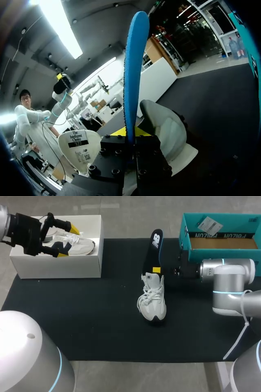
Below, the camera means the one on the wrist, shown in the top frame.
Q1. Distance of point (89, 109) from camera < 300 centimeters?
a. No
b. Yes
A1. a.

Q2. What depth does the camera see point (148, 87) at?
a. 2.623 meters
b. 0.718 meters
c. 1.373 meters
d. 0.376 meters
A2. d.

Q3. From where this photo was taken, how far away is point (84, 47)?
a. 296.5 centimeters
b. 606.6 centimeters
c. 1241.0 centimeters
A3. a.

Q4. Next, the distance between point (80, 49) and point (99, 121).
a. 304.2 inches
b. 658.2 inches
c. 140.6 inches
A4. c.

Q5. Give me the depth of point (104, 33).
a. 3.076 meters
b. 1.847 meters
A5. a.

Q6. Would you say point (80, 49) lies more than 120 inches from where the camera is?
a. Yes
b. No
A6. b.

